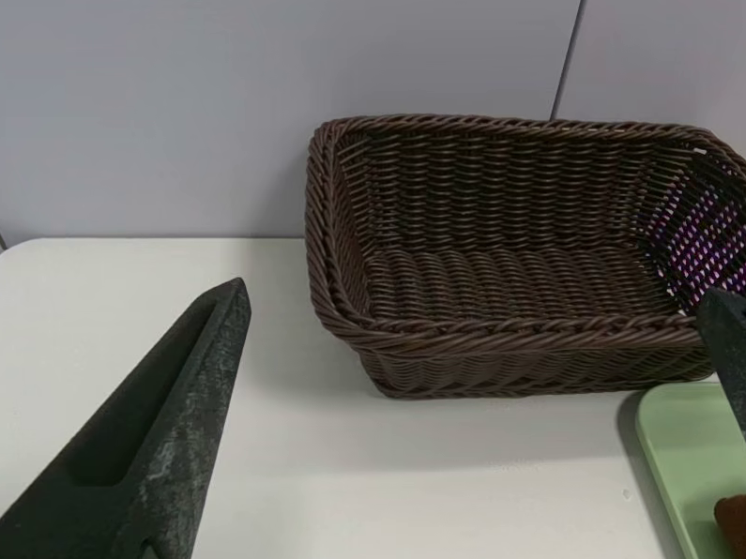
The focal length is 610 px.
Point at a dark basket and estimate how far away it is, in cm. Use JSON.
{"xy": [557, 251], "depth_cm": 47.9}
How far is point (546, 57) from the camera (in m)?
0.396
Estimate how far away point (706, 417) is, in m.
0.389
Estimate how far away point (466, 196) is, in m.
0.445
